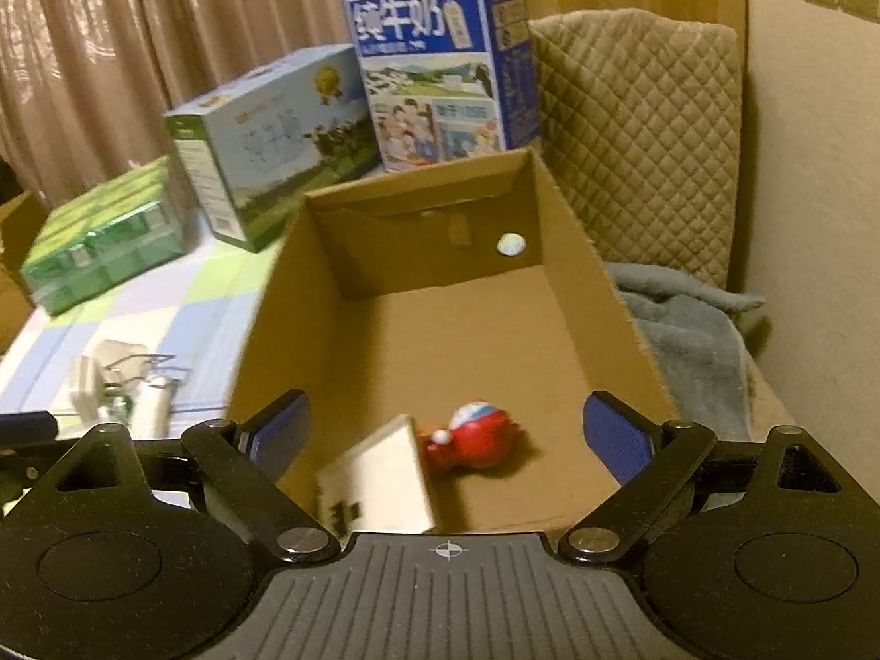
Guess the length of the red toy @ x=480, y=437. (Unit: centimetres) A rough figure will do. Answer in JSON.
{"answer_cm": 6}
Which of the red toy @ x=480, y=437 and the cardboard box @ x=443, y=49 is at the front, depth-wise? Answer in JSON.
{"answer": "red toy"}
